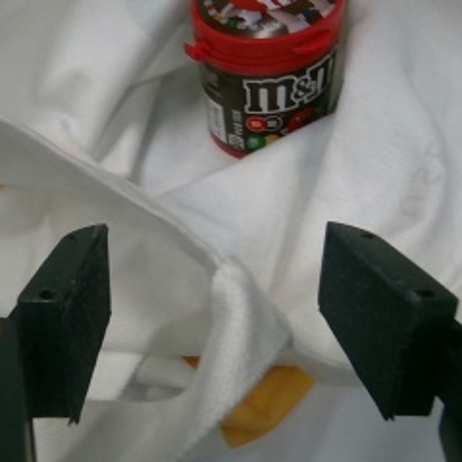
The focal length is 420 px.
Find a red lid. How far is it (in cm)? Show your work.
Location: (258, 35)
Edges: (195, 37), (337, 37)
Size in the image = 337 - 195 = 142 px
Actual size ≈ 5.9 cm
Distance from the camera = focal length * actual size / size in the image = 420 * 5.9 / 142 = 17.5 cm
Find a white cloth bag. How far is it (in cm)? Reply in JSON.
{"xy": [33, 97], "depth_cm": 20.3}
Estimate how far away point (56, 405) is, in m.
0.07
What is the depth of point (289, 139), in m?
0.19
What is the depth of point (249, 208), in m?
0.18
